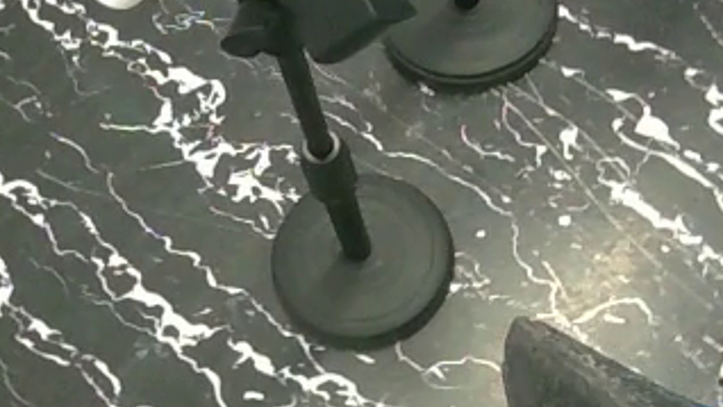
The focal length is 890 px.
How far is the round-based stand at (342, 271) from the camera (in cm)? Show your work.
Actual span ≈ 10.8 cm
Edge pixels: (279, 294), (449, 235)
Span in the image = √((449 - 279)² + (294 - 235)²) = 180 px
Distance from the camera = focal length × actual span / span in the image = 890 × 10.8 / 180 = 53.4 cm
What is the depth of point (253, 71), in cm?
62.0
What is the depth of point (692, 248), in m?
0.50
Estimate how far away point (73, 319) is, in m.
0.58
